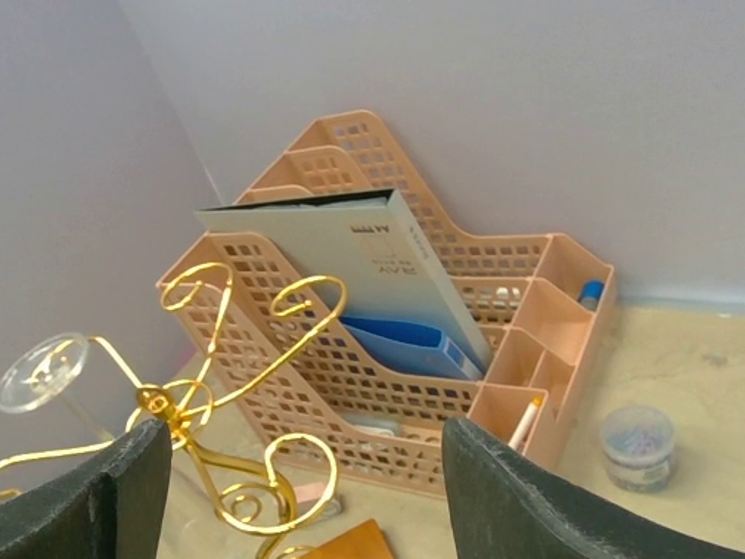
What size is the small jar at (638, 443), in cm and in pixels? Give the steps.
True span ≈ 7.6 cm
Edge pixels: (636, 405), (641, 491)
Span in pixels = √((641 - 636)² + (491 - 405)²) = 86 px
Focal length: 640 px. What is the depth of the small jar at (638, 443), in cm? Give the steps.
Depth = focal length × true span / span in pixels = 640 × 7.6 / 86 = 56.6 cm
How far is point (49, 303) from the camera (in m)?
0.872
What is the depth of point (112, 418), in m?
0.965
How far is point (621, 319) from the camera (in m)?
0.725
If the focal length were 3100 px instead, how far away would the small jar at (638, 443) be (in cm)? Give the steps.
Depth = focal length × true span / span in pixels = 3100 × 7.6 / 86 = 274.0 cm
